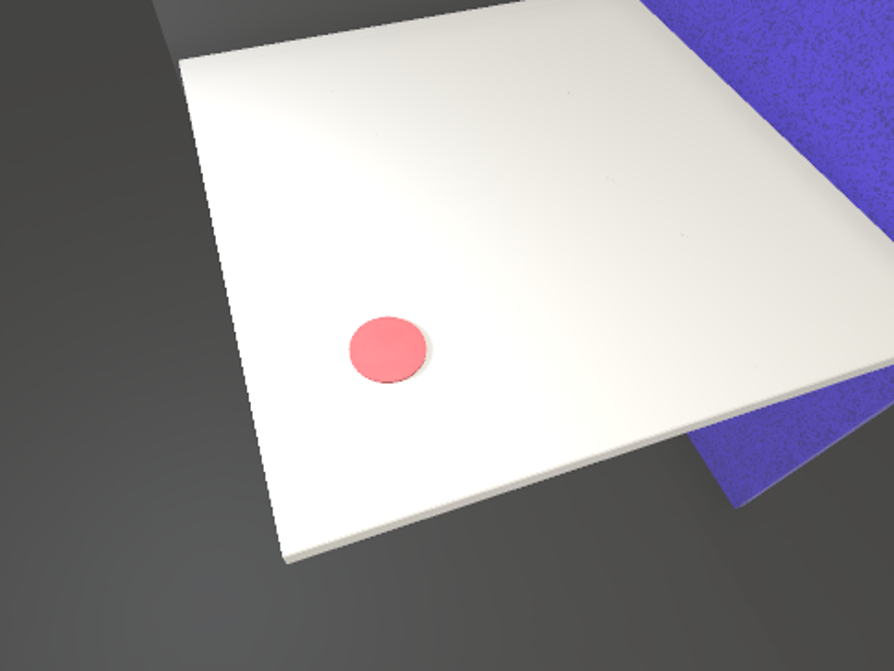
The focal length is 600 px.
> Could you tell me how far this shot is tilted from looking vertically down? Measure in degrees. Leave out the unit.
34
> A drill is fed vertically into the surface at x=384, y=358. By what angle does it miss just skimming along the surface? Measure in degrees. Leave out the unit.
90
